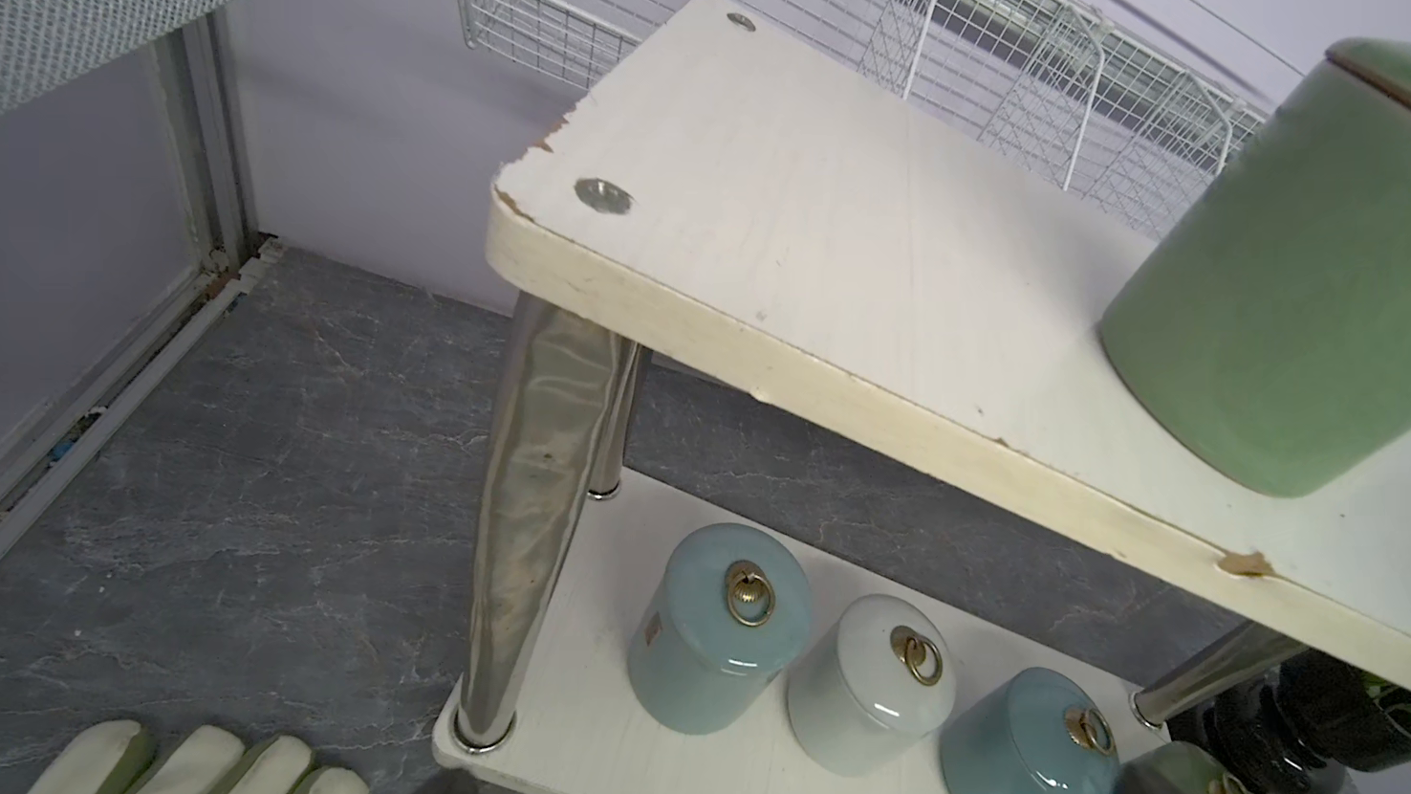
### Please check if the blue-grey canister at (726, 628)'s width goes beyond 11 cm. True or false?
false

